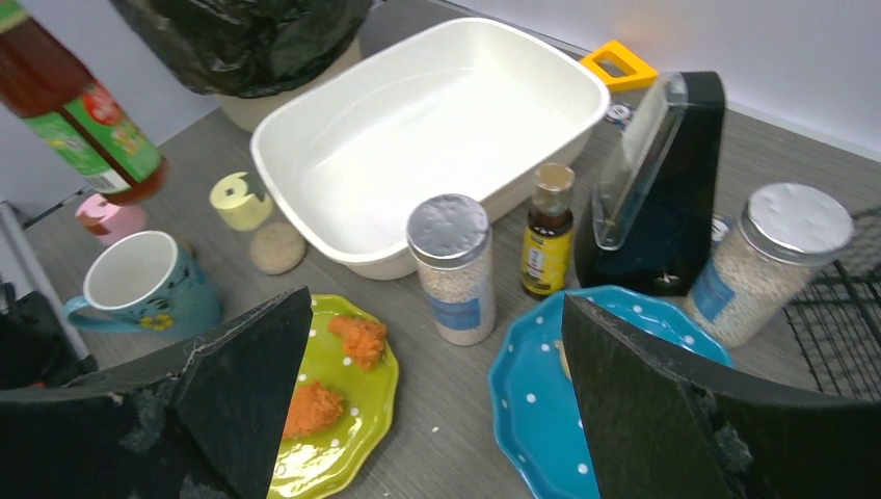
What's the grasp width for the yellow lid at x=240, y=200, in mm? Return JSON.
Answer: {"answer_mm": 46}
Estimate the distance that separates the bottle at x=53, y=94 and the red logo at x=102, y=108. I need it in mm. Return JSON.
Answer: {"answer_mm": 27}
